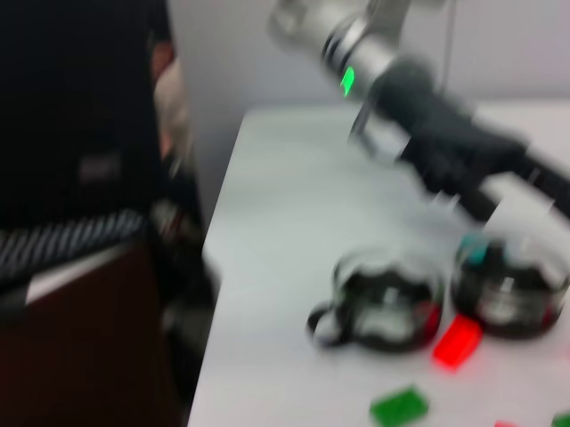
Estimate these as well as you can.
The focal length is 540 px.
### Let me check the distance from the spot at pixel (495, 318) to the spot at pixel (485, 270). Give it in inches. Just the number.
1.8

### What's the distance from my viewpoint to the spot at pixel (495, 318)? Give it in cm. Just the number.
36.8

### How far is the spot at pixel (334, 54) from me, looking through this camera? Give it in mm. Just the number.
454

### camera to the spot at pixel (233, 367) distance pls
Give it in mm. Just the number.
359

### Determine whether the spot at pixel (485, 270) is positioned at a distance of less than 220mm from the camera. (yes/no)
No

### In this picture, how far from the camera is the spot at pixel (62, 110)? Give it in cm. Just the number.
73.6

